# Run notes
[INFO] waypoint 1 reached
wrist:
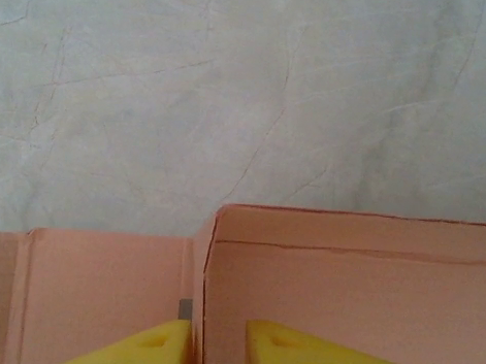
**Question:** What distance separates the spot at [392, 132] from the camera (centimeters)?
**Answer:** 16.2

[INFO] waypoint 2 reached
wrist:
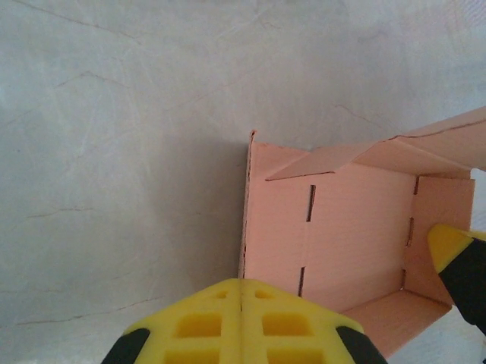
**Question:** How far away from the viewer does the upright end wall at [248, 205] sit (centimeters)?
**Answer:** 13.0

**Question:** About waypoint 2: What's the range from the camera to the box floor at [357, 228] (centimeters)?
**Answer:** 19.4

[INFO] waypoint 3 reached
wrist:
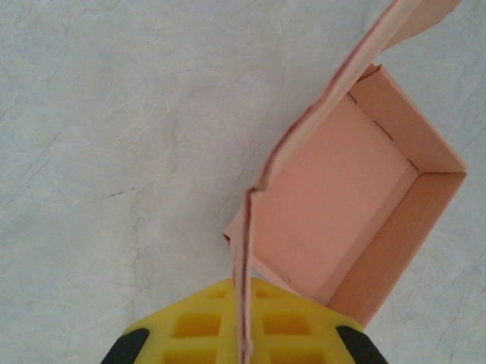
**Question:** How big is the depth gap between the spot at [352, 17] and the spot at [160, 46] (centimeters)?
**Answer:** 3.5

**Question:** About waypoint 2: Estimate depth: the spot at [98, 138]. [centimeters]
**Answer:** 9.3

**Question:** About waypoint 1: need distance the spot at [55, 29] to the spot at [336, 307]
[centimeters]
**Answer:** 14.4

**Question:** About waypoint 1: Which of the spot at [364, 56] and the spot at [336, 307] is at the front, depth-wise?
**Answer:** spot at [336, 307]

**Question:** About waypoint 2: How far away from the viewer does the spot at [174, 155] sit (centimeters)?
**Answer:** 11.0

